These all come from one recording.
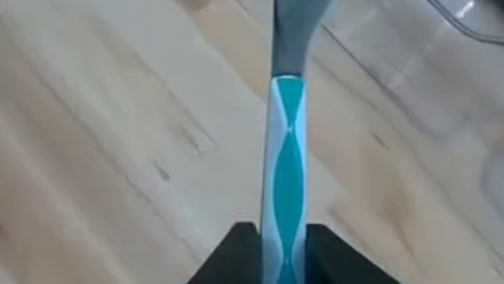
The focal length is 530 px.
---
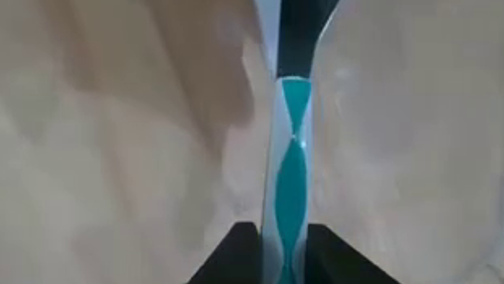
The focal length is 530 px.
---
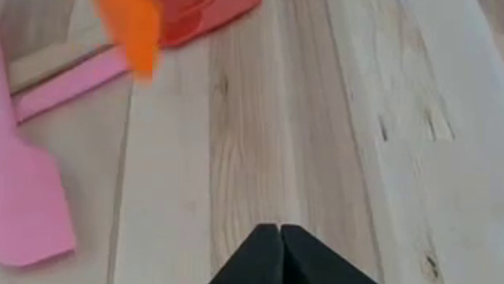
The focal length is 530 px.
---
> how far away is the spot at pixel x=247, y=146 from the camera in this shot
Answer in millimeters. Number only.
278
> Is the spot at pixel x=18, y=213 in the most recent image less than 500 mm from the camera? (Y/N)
Y.
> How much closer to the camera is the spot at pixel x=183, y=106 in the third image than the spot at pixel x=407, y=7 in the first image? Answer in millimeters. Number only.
110
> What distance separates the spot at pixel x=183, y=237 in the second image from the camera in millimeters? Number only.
144
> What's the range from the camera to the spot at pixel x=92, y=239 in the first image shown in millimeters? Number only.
266
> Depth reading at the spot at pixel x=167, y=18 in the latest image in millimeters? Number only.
323
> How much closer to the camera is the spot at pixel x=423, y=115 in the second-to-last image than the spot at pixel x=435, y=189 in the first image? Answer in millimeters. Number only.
195
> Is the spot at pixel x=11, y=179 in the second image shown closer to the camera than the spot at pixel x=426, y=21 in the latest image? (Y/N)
Y.
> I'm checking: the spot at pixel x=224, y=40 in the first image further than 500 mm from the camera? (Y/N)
N.
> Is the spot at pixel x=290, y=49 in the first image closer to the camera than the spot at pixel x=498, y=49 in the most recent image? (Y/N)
Y.
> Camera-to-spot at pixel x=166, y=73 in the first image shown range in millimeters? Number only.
320
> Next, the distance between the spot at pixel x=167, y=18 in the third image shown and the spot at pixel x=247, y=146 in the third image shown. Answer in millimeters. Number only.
103
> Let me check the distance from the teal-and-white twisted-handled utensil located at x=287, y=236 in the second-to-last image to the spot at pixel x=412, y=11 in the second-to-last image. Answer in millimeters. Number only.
69
